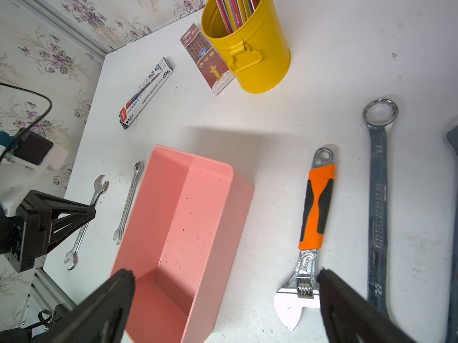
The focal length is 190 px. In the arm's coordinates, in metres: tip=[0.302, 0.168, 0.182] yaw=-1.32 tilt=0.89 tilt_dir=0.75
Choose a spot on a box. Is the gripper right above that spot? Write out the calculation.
Box: pixel (183, 229)
Where the gripper would land: (293, 251)
Error right in the image ≈ -0.177 m
Error up in the image ≈ 0.026 m
Image right, in the arm's axes = (cos(yaw), sin(yaw)) = (cos(-1.32), sin(-1.32)) = (0.248, -0.969)
Image up, in the arm's axes = (-sin(yaw), cos(yaw)) = (0.969, 0.248)
Move = error right × image right + error up × image up = -0.177 × (0.248, -0.969) + 0.026 × (0.969, 0.248) = (-0.019, 0.178) m
New position = tip + move = (0.302, 0.168) + (-0.019, 0.178) = (0.283, 0.346) m
Distance to move = √((-0.019)² + 0.178²) = 0.179 m
Lined up (within 0.02 m)? 0.179 ≥ 0.02, so no
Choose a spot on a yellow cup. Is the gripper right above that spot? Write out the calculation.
Yellow cup: pixel (254, 50)
Where the gripper would land: (293, 251)
Error right in the image ≈ -0.008 m
Error up in the image ≈ 0.227 m
Image right, in the arm's axes = (cos(yaw), sin(yaw)) = (cos(-1.32), sin(-1.32)) = (0.248, -0.969)
Image up, in the arm's axes = (-sin(yaw), cos(yaw)) = (0.969, 0.248)
Move = error right × image right + error up × image up = -0.008 × (0.248, -0.969) + 0.227 × (0.969, 0.248) = (0.218, 0.064) m
New position = tip + move = (0.302, 0.168) + (0.218, 0.064) = (0.520, 0.232) m
Distance to move = √(0.218² + 0.064²) = 0.227 m
Lined up (within 0.02 m)? 0.227 ≥ 0.02, so no
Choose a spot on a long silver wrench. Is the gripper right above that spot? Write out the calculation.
Long silver wrench: pixel (382, 106)
Where the gripper would land: (293, 251)
Error right in the image ≈ 0.116 m
Error up in the image ≈ 0.156 m
Image right, in the arm's axes = (cos(yaw), sin(yaw)) = (cos(-1.32), sin(-1.32)) = (0.248, -0.969)
Image up, in the arm's axes = (-sin(yaw), cos(yaw)) = (0.969, 0.248)
Move = error right × image right + error up × image up = 0.116 × (0.248, -0.969) + 0.156 × (0.969, 0.248) = (0.180, -0.074) m
New position = tip + move = (0.302, 0.168) + (0.180, -0.074) = (0.482, 0.094) m
Distance to move = √(0.180² + (-0.074)²) = 0.195 m
Lined up (within 0.02 m)? 0.195 ≥ 0.02, so no
